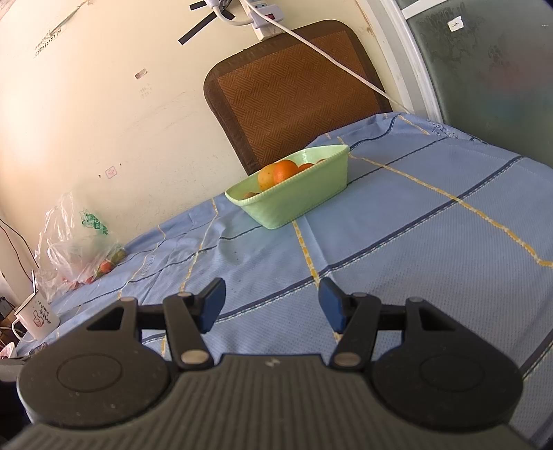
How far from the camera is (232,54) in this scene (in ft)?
1.605

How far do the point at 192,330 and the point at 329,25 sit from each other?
0.642 m

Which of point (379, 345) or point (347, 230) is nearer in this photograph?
point (379, 345)

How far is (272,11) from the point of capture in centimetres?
40.4

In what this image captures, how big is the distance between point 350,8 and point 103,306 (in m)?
0.829

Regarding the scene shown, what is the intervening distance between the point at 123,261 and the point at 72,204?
23.0 centimetres

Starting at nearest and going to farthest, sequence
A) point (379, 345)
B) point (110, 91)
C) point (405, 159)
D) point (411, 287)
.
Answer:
point (379, 345) → point (411, 287) → point (405, 159) → point (110, 91)

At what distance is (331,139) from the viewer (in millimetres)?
534

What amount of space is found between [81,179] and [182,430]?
0.764 meters

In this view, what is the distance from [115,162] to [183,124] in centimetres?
21.1

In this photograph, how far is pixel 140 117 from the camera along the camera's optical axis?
530 millimetres

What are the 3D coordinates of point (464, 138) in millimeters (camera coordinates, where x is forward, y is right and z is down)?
(340, 336, -148)

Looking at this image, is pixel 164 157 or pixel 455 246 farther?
pixel 164 157

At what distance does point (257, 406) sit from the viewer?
0.128 feet

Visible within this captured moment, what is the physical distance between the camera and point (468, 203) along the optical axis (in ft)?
0.616

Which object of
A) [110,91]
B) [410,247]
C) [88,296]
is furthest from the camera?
[110,91]

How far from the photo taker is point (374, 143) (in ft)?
1.574

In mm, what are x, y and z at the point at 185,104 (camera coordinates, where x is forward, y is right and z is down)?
(529, -200, -276)

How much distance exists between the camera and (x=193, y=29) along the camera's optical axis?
456 mm

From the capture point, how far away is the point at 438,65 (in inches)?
14.46

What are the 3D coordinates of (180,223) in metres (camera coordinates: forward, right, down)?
(0.601, -0.222, 0.001)

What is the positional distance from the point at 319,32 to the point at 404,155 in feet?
1.167

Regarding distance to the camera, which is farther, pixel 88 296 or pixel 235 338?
pixel 88 296
